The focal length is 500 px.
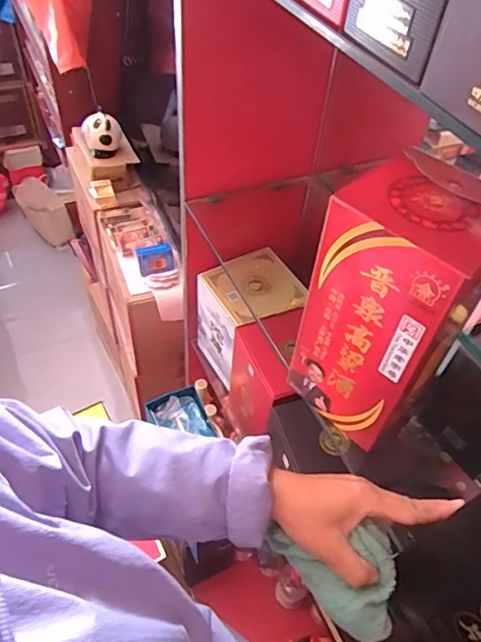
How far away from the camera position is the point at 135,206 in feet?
4.94

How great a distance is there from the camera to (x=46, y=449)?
1.134 feet

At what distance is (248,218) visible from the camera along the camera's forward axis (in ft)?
3.02

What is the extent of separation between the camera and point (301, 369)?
567mm

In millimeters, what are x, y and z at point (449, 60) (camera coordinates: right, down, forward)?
(122, -152, 291)

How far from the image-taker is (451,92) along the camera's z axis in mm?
293

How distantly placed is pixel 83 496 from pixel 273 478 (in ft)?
0.50

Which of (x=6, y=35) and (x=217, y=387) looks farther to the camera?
(x=6, y=35)

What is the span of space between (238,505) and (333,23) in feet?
1.25

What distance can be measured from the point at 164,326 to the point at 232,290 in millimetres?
501

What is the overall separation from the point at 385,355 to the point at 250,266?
1.764 feet

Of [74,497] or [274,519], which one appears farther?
[274,519]

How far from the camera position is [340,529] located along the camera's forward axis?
0.40 meters

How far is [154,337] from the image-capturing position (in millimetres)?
1406

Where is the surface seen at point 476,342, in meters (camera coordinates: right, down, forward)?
(0.397, 0.036, 0.846)

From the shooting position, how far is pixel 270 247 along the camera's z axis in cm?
99.4

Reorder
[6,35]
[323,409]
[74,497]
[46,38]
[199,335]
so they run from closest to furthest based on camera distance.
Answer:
[74,497] → [323,409] → [199,335] → [46,38] → [6,35]

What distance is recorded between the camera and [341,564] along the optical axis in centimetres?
38.9

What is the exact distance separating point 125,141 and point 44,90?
1017 millimetres

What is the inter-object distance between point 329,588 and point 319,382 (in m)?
0.21

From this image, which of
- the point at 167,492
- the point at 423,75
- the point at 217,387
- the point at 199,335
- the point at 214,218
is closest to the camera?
the point at 423,75

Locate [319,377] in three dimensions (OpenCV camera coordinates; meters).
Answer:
(0.087, 0.062, 0.553)

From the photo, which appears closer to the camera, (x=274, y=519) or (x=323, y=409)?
(x=274, y=519)
